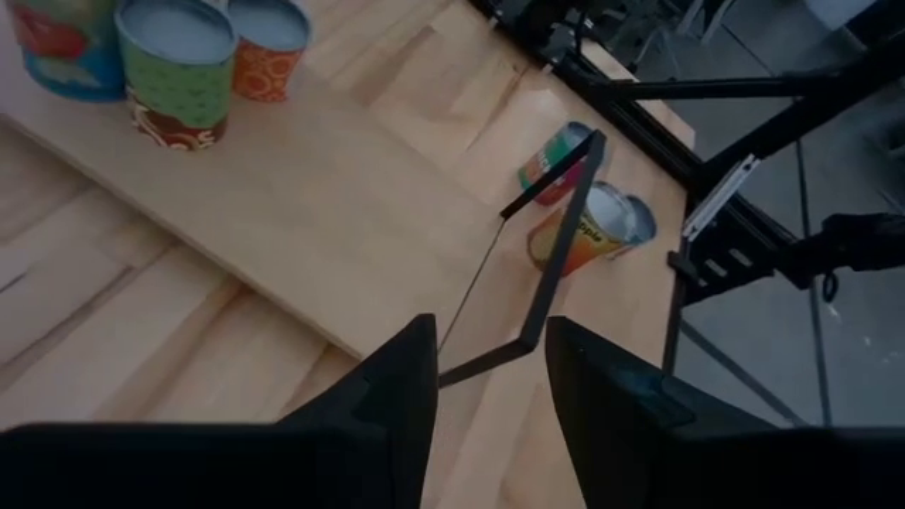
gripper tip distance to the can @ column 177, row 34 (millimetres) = 292
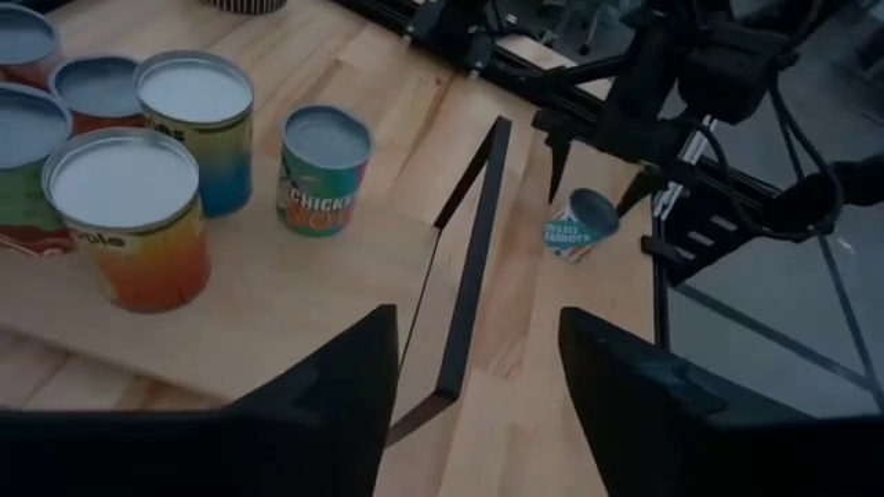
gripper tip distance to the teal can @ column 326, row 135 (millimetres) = 250
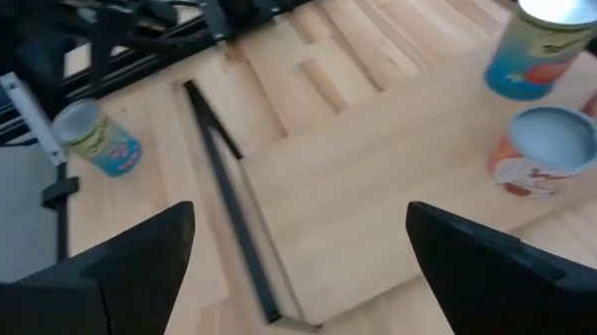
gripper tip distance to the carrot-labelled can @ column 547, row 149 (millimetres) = 263
